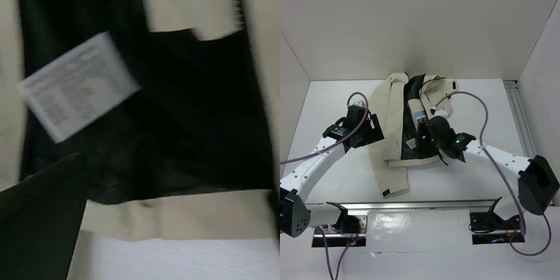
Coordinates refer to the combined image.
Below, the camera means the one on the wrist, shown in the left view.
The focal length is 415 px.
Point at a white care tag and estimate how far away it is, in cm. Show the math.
Position in the image: (78, 85)
Edge pixels: (35, 116), (122, 60)
Size in pixels = √((122 - 35)² + (116 - 60)²) = 103 px
Physical size ≈ 5.9 cm
Depth = focal length · physical size / size in pixels = 415 · 5.9 / 103 = 23.8 cm
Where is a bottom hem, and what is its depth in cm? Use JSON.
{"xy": [192, 215], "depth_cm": 24.9}
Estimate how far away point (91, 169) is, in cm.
24.4
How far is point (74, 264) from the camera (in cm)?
31.8
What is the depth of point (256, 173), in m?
0.226
